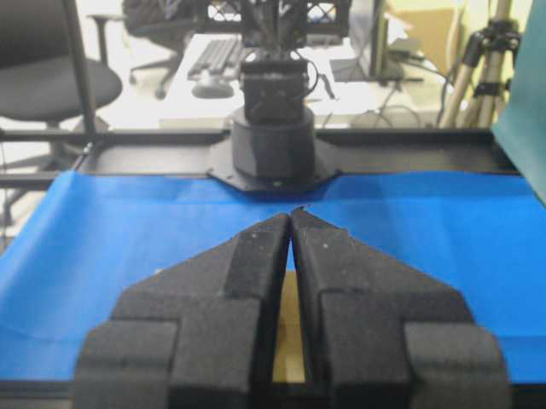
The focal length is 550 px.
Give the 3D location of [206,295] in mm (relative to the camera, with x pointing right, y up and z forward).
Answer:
(-10, -13, 90)

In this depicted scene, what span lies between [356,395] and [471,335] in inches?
0.73

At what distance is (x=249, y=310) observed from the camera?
86 millimetres

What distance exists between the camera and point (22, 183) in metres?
0.677

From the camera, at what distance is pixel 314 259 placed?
111 mm

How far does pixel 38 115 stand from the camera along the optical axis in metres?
1.605

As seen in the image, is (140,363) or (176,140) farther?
(176,140)

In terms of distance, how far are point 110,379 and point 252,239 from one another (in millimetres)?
52

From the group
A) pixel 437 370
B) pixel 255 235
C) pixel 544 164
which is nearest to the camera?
pixel 437 370

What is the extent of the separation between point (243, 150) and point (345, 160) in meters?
0.138

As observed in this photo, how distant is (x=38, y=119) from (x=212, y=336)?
5.546 feet

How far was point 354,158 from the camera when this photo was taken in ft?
2.226

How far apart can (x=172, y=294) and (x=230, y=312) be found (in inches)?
0.44

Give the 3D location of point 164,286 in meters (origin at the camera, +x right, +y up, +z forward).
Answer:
(-0.018, -0.012, 0.093)

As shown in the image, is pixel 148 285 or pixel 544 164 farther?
pixel 544 164

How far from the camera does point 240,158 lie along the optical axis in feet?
2.026

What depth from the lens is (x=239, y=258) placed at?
0.109 m

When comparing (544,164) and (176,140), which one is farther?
(176,140)

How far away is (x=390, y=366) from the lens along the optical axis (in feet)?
0.256

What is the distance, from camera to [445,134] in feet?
2.372

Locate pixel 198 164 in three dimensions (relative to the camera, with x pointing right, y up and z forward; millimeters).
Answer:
(-87, 59, 681)

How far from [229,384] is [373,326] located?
22 mm

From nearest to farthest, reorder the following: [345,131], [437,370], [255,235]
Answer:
1. [437,370]
2. [255,235]
3. [345,131]
